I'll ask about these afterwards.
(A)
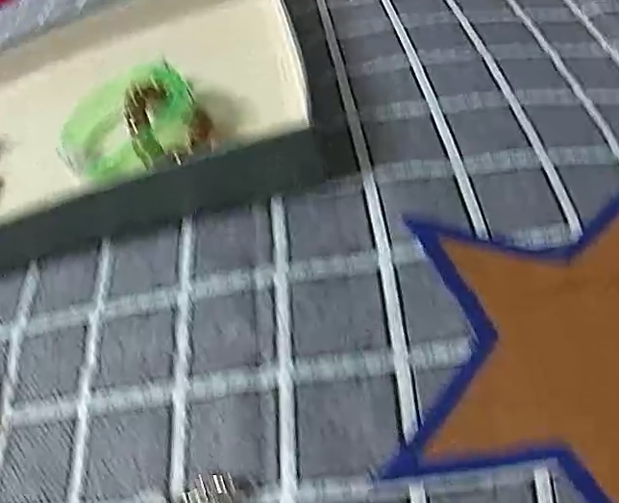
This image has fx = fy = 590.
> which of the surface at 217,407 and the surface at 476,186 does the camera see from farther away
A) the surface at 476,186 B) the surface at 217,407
A) the surface at 476,186
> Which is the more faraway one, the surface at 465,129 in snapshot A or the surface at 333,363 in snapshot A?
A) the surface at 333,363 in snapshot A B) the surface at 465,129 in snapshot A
B) the surface at 465,129 in snapshot A
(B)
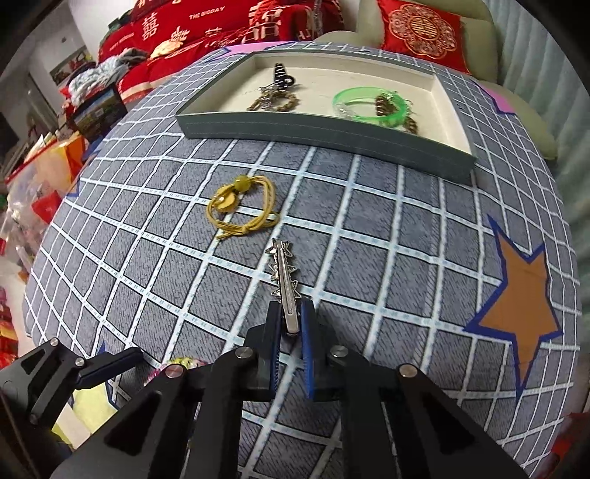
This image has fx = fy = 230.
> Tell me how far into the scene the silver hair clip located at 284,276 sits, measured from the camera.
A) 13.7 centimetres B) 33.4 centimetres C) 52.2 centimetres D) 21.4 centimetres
A) 13.7 centimetres
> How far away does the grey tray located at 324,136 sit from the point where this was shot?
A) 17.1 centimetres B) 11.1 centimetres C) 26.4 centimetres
A) 17.1 centimetres
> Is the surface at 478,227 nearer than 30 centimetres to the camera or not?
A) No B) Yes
B) Yes
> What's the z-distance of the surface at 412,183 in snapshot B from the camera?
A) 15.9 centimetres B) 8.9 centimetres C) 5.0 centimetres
A) 15.9 centimetres
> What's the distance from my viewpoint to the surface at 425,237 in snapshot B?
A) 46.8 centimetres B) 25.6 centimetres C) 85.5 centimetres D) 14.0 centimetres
D) 14.0 centimetres
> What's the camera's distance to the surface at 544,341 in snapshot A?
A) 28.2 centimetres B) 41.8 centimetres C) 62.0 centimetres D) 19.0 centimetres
D) 19.0 centimetres
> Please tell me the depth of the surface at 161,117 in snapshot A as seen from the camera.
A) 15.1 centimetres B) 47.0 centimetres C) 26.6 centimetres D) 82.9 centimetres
C) 26.6 centimetres
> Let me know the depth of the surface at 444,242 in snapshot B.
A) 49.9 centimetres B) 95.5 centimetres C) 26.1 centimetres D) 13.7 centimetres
D) 13.7 centimetres
